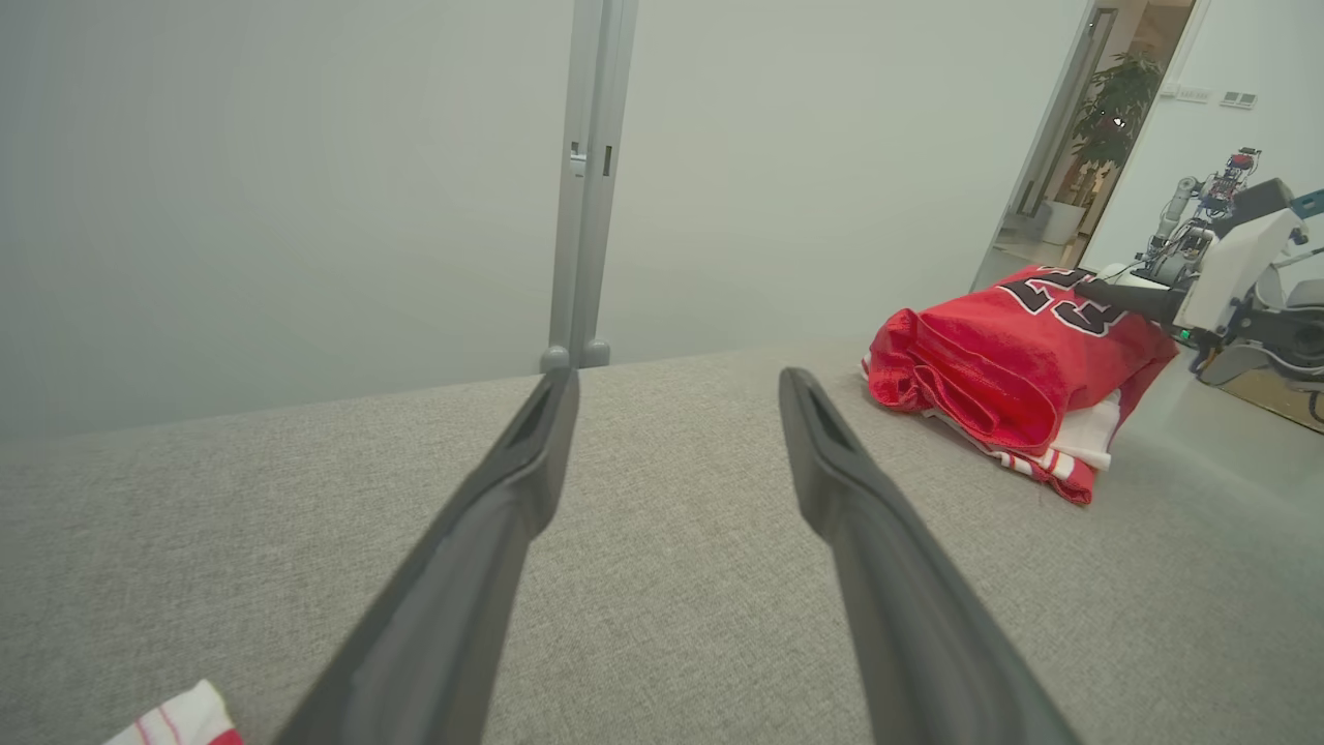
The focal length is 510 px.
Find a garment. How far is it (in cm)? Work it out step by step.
Location: (1027, 363)
Edge pixels: (929, 309), (1130, 412)
Span in pixels = sqrt((1130 - 929)^2 + (412 - 309)^2) = 226 px
True span: about 17.2 cm
Depth = focal length * true span / span in pixels = 510 * 17.2 / 226 = 38.8 cm
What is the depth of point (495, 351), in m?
0.658
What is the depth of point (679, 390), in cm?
37.9
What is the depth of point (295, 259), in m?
0.500
